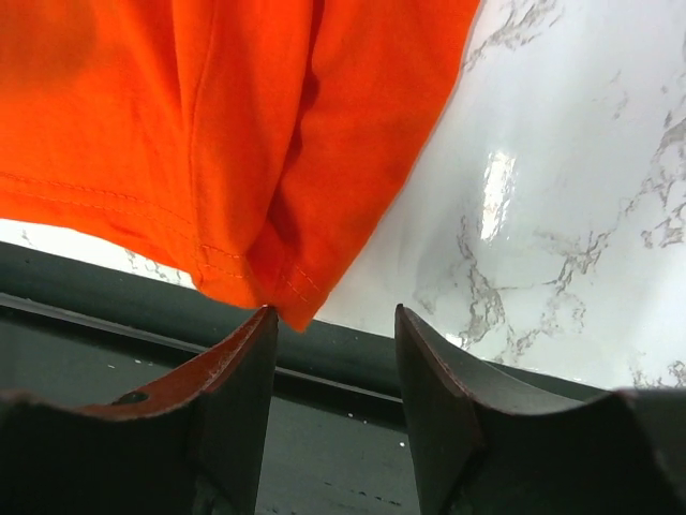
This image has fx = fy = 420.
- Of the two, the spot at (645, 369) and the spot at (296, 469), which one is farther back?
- Looks like the spot at (296, 469).
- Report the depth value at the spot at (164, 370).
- Roughly 0.189 meters from the viewpoint.
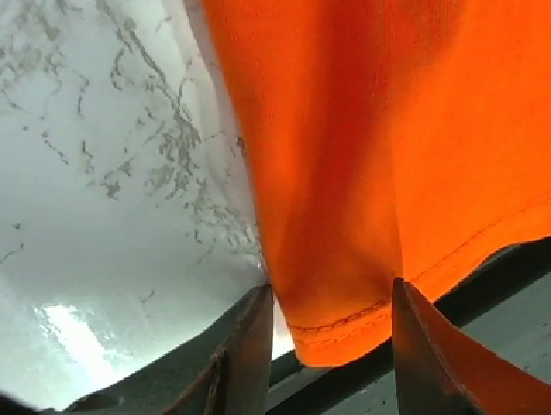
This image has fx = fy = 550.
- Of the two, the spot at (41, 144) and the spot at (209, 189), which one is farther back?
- Looks like the spot at (209, 189).
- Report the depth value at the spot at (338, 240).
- Roughly 0.139 meters from the viewpoint.
